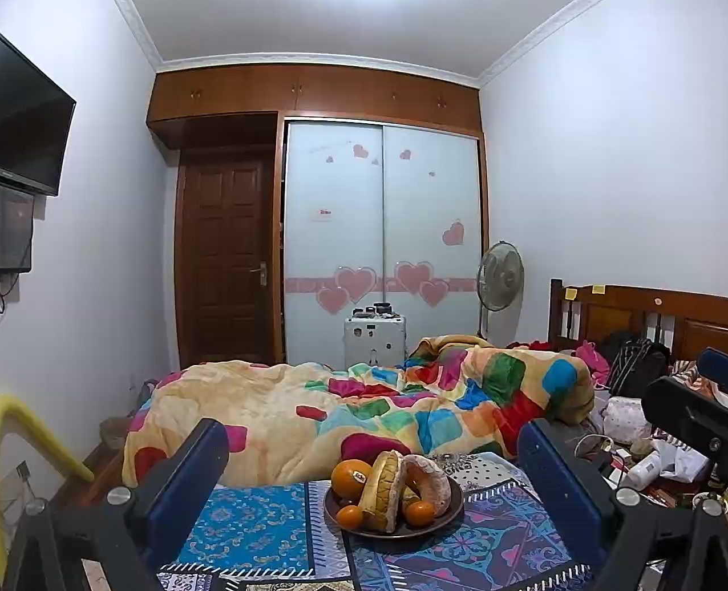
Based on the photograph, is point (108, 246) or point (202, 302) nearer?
point (108, 246)

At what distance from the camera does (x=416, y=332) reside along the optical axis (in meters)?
2.441

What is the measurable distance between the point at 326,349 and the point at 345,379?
109.7cm

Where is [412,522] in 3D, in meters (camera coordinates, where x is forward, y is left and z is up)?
(0.367, -0.059, -0.281)

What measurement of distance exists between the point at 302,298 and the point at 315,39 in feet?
6.065

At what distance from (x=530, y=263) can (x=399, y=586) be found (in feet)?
6.890

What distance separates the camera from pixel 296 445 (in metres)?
0.711

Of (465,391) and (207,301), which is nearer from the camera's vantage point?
(465,391)

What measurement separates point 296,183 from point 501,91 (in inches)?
65.24

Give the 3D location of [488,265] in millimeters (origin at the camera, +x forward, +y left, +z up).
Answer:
(1979, -733, 184)

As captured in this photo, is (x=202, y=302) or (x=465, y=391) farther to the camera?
(x=202, y=302)

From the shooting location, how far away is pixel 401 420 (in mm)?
821

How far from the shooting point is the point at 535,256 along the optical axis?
198.7 centimetres

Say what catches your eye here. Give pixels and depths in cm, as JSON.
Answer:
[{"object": "bunched colourful quilt", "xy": [373, 405], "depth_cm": 94.6}, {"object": "dark plate", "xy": [428, 527], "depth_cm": 36.0}]

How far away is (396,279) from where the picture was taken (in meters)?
2.417

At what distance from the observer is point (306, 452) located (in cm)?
69.0

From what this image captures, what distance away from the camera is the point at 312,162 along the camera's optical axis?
229.0 cm

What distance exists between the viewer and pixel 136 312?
2.052 m
